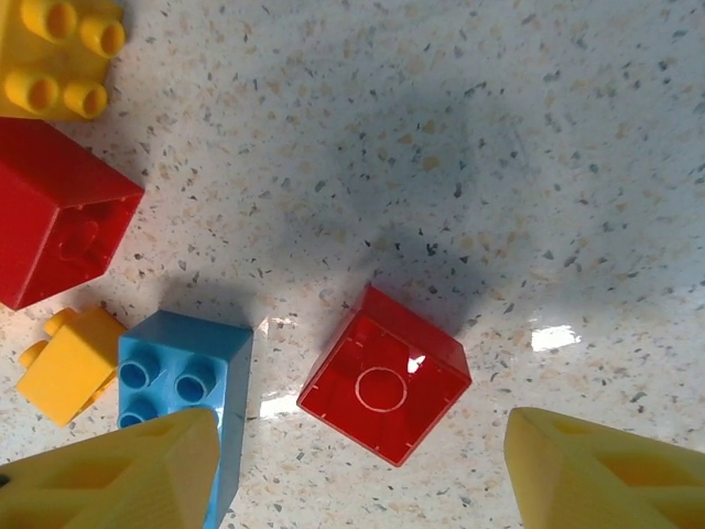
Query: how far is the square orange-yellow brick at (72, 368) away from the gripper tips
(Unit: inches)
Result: approx. 3.6 inches
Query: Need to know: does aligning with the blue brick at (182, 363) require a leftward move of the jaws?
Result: yes
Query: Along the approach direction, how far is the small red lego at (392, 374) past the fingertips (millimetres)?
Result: approx. 16 millimetres
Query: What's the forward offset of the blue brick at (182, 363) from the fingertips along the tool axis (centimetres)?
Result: approx. 2.5 centimetres
